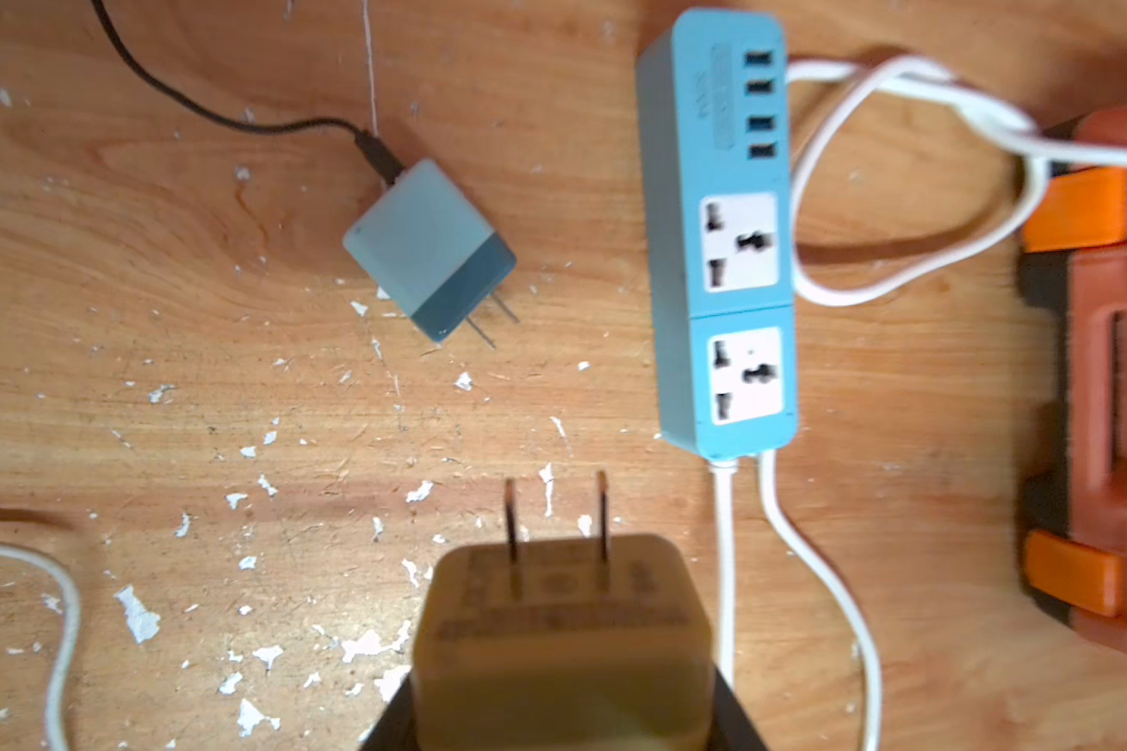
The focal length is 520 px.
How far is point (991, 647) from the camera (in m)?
0.321
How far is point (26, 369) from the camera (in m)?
0.166
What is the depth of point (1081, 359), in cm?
26.9
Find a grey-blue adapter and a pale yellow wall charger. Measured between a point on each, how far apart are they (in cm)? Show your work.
Grey-blue adapter: at (431, 249), depth: about 17.3 cm
Pale yellow wall charger: at (559, 629), depth: about 6.7 cm
Difference in the image plane: about 8.4 cm
Depth difference = 17.3 - 6.7 = 10.6 cm
Straight-line distance = sqrt(difference in the image plane^2 + depth difference^2) = sqrt(8.4^2 + 10.6^2) = 13.5 cm
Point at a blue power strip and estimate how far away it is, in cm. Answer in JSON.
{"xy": [718, 234], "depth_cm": 20.0}
